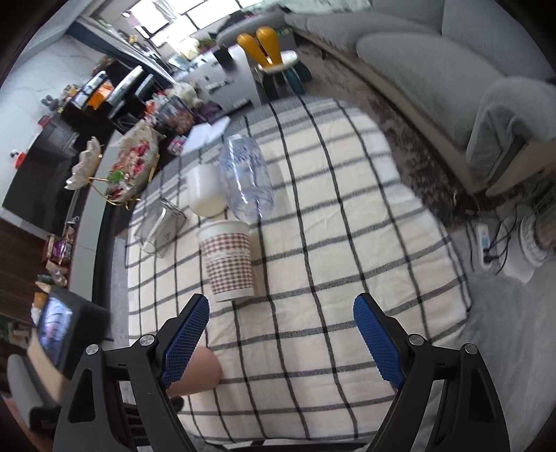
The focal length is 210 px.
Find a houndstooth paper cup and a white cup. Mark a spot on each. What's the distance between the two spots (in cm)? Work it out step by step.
Houndstooth paper cup: pixel (225, 239), depth: about 24.7 cm
White cup: pixel (205, 190), depth: about 29.7 cm
Offset across the image: about 8.5 cm
Depth offset = 29.7 - 24.7 = 5.0 cm
Total distance = sqrt(offset across the image^2 + depth offset^2) = sqrt(8.5^2 + 5.0^2) = 9.9 cm
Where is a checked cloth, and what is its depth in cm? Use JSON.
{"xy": [344, 231], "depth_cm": 25.9}
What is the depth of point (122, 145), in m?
0.61
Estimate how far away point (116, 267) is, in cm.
125.0
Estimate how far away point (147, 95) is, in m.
1.77
